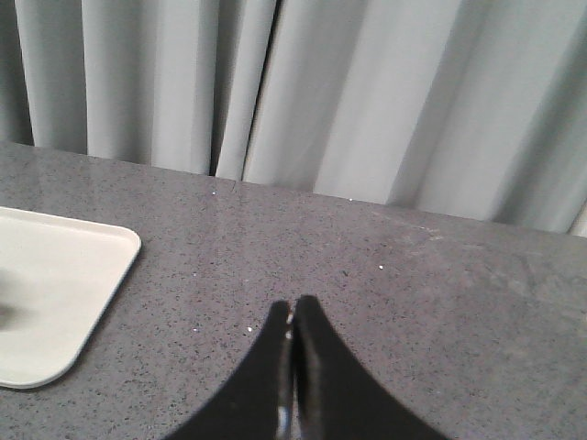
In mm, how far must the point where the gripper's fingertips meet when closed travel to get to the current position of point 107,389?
323

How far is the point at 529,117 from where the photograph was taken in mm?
642

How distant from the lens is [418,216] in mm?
706

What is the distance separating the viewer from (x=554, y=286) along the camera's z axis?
604 mm

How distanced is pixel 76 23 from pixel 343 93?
0.390 m

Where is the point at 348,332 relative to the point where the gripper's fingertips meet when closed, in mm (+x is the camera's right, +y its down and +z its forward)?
(58, 97, 358)

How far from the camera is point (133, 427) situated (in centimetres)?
35.2

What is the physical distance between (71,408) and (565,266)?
640 mm

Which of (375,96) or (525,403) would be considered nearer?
(525,403)

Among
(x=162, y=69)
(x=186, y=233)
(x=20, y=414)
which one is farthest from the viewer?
(x=162, y=69)

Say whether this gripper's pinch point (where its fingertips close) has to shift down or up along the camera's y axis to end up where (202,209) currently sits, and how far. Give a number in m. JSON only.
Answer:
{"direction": "up", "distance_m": 0.032}

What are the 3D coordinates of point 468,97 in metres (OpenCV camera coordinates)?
(0.259, -0.163, 0.663)

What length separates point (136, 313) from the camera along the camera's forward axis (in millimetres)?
447

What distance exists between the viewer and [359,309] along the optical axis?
50.6 centimetres

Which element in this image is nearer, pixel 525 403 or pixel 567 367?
pixel 525 403

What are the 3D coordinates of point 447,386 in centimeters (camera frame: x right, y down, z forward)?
(14.9, 16.9, 43.5)

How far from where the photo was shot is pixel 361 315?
0.497 meters

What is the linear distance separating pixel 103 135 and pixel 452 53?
0.517m

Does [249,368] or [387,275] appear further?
[387,275]

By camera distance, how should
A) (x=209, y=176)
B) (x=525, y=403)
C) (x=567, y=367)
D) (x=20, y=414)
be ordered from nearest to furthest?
1. (x=20, y=414)
2. (x=525, y=403)
3. (x=567, y=367)
4. (x=209, y=176)

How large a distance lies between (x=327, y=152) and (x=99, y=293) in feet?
1.323

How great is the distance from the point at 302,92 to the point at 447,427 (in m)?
0.456

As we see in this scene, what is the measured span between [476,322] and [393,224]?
0.198 m

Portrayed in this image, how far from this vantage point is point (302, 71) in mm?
632

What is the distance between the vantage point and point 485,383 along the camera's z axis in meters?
0.445

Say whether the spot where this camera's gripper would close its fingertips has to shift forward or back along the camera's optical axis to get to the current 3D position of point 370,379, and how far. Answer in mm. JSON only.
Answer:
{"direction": "back", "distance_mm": 41}

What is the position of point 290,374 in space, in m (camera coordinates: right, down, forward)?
(0.000, 0.030, 0.082)
